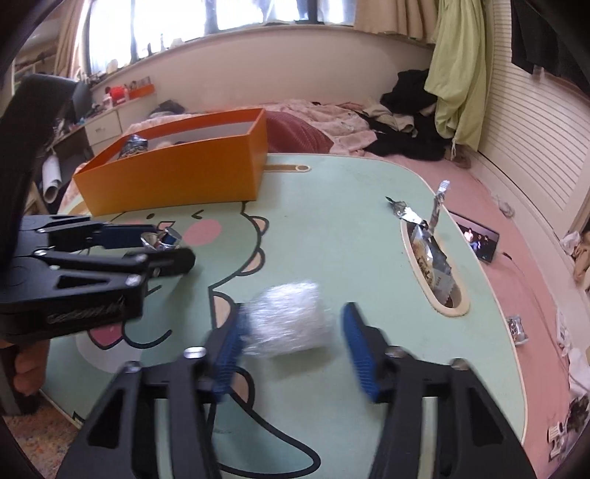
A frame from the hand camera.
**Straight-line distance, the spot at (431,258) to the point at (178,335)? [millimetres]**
~177 mm.

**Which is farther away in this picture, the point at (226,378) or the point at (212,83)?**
The point at (212,83).

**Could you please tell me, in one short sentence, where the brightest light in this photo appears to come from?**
The brightest light comes from the windows in the background.

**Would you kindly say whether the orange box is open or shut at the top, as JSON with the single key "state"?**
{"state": "open"}

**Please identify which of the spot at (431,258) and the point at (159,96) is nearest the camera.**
The spot at (431,258).

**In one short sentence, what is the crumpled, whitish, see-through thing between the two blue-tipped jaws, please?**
It looks like a crumpled ball of clear plastic wrap or film.

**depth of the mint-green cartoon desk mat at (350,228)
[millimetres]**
~184 mm.

